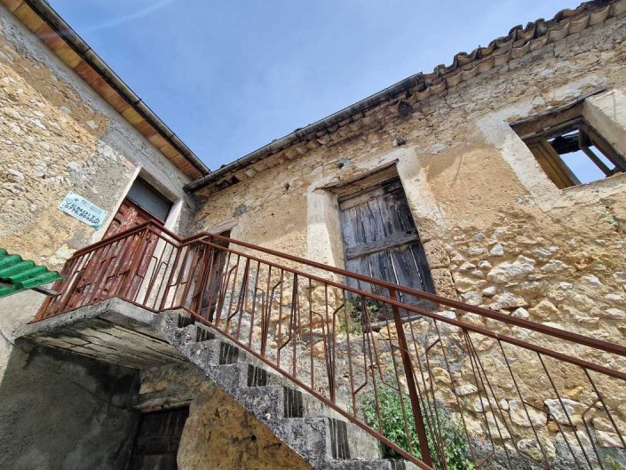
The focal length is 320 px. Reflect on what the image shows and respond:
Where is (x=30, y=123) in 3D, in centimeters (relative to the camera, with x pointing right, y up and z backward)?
(-393, 155, -429)

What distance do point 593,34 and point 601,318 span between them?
3.73 meters

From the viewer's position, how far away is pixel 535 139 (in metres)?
4.07

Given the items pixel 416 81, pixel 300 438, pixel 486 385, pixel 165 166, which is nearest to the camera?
pixel 300 438

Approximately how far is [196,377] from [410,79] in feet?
16.8

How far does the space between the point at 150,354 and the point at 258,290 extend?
1.53 metres

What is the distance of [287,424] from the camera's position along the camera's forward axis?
2.01 m

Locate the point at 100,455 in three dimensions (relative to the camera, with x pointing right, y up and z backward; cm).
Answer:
(-254, -262, -387)

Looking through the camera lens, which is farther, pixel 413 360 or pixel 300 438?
pixel 413 360

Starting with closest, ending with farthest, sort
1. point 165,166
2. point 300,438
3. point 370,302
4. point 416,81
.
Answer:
point 300,438 < point 370,302 < point 416,81 < point 165,166

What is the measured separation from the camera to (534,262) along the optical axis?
10.4 feet

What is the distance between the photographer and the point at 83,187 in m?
4.65

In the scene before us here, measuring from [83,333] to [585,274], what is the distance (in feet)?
15.9

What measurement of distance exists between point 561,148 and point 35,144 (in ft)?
23.3

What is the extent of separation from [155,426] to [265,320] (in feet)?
9.04

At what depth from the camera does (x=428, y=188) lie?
411cm

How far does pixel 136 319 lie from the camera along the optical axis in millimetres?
2842

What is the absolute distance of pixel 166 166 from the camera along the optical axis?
6.32 m

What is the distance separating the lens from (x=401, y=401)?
2.07m

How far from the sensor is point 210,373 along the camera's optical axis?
2.49 meters

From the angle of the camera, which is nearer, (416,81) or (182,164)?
(416,81)

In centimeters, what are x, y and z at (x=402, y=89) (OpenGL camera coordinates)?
(138, 226, -490)
